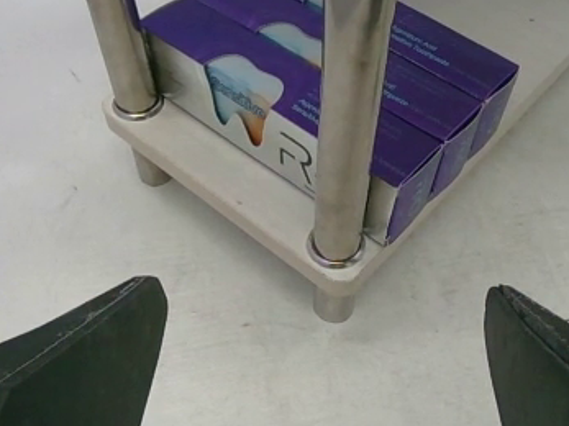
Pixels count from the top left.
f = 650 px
The estimated depth of point <140, 264> from the camera is 41.0 cm.
Measured point to point, point <309, 199> and point <171, 400> are 13.3 cm apart.
The camera is separated from point <209, 46> by 36.0 cm.
Relative to the camera, point <112, 54> sits at a depth of 35.9 cm.
In this image, the depth of point <89, 208> is roughly 43.6 cm.
The distance from the camera to point <309, 199> is 35.1 cm.
The distance from the camera to point <171, 400> comes out to 35.6 cm.
Point <202, 33> lies at roughly 36.6 cm from the camera.
